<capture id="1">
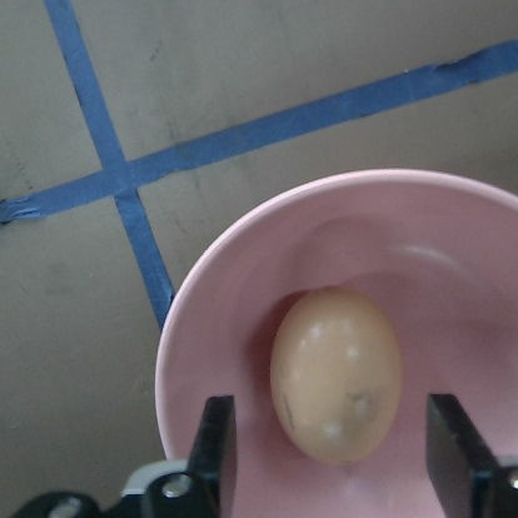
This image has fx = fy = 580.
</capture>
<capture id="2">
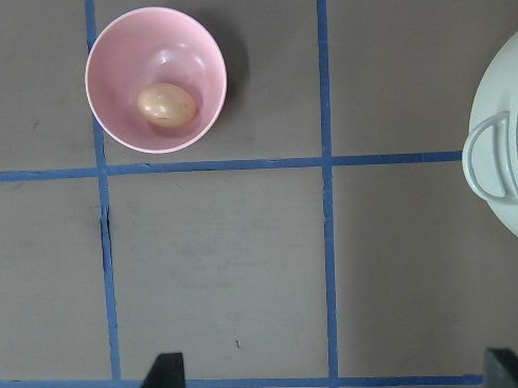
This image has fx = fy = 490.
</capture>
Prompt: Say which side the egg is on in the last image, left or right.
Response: Left

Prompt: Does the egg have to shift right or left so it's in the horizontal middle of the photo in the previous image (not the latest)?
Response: Left

